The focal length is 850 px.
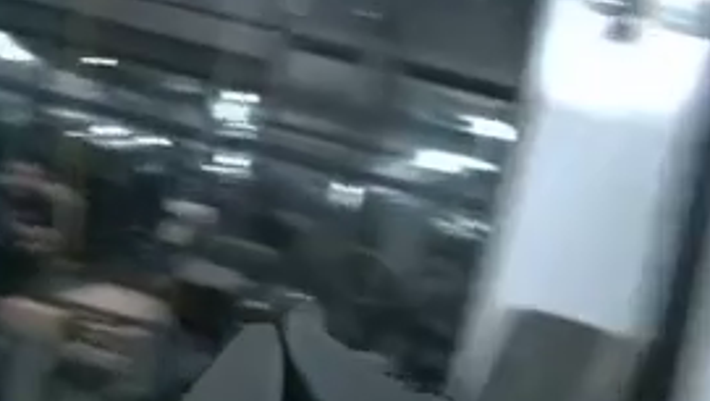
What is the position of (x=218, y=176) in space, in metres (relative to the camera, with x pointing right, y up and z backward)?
(-0.662, 0.112, -4.036)

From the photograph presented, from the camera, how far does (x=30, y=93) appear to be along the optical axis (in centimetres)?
406.6

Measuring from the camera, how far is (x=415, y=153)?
4067 mm

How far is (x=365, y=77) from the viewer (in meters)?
4.11

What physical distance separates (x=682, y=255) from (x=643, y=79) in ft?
11.27

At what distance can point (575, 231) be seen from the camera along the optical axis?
393.7 cm

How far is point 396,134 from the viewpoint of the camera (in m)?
4.08

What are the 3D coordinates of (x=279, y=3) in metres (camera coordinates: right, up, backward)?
(-0.382, 0.955, -4.137)

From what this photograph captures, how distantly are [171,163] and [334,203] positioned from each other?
803 millimetres

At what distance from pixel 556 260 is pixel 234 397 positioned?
393.6 centimetres

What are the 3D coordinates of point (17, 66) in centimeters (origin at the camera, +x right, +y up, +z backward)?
(-170.6, 67.8, -407.8)

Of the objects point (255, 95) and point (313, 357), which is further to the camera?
point (255, 95)

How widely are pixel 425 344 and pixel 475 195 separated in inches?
28.33

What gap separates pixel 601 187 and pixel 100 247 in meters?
2.31

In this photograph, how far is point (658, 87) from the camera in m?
4.01

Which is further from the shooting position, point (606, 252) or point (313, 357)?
point (606, 252)

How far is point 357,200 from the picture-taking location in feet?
13.22

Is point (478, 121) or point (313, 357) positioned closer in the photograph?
point (313, 357)

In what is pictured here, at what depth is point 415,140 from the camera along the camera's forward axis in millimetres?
4076

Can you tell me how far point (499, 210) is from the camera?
402.9cm

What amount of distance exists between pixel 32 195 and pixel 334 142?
1.50 meters
